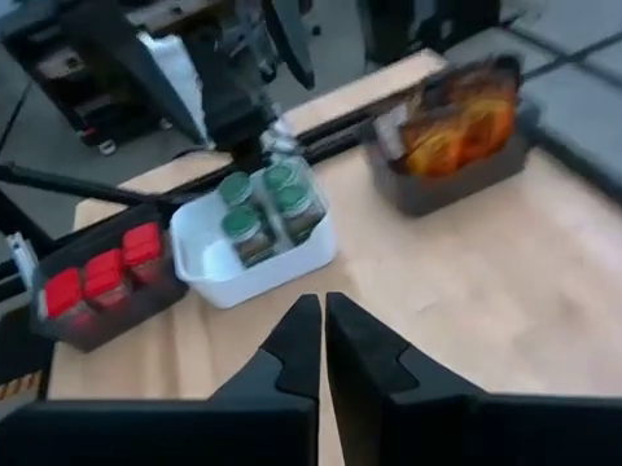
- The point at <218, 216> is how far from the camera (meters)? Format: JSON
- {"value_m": 0.592}
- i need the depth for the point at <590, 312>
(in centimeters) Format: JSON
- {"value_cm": 42.4}
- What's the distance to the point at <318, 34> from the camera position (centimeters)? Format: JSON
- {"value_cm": 308.4}
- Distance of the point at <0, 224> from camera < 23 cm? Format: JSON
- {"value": false}
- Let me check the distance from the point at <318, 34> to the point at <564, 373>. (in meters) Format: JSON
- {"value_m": 3.125}
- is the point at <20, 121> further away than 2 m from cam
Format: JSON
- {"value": true}
